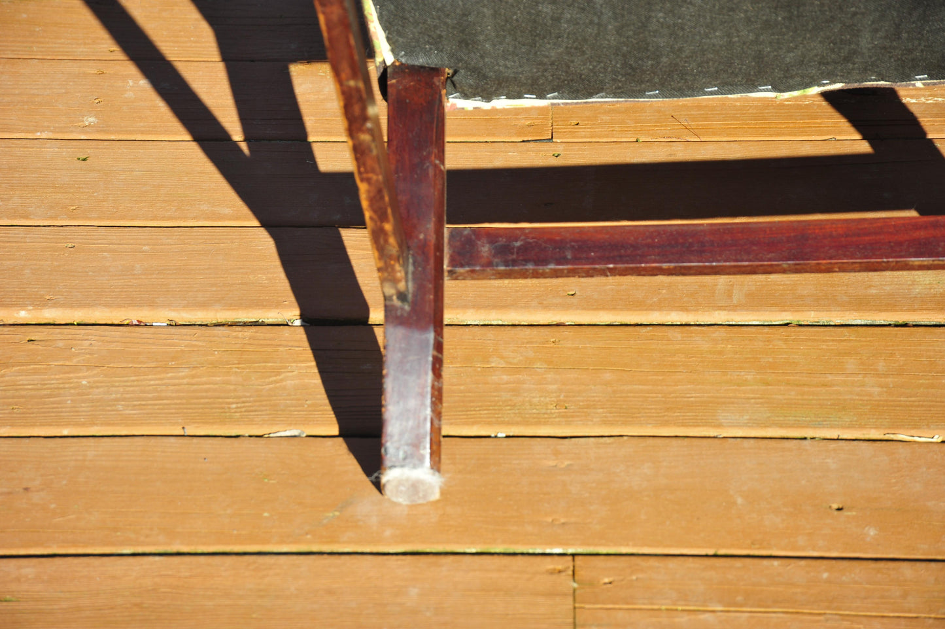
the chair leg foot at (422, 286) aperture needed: 39 millimeters
